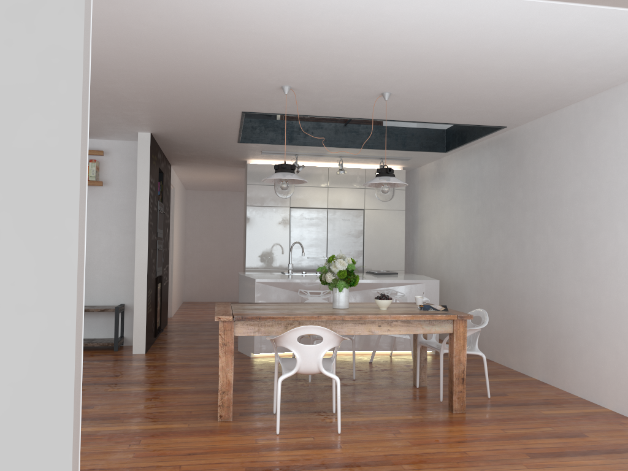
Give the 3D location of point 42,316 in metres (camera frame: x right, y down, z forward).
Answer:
(-0.91, 0.27, 1.83)

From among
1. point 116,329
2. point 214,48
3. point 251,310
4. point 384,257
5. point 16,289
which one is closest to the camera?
point 16,289

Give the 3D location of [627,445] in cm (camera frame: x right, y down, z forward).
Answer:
(197, 132, 343)

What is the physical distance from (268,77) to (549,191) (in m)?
2.80

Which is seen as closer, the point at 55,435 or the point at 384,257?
the point at 55,435

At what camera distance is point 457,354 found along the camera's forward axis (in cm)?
407

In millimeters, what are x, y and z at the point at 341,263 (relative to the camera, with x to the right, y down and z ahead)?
(215, 220, 4282)

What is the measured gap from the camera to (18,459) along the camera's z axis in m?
1.81

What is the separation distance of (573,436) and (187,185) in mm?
9219

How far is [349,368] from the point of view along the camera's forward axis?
5.52 meters

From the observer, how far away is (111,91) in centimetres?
456

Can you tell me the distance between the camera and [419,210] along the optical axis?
837cm

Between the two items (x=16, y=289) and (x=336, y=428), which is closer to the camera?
(x=16, y=289)

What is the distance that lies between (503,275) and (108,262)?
4596mm

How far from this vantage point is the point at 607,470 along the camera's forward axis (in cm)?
302

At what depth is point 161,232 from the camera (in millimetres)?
7376

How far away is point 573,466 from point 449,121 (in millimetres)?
3391

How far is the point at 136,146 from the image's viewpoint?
264 inches

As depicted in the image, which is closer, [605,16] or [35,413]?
[35,413]

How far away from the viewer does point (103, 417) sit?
12.5ft

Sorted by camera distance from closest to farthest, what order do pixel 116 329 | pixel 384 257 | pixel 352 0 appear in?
pixel 352 0, pixel 116 329, pixel 384 257

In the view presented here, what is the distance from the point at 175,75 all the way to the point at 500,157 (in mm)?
3616

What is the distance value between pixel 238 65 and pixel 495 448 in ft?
10.0
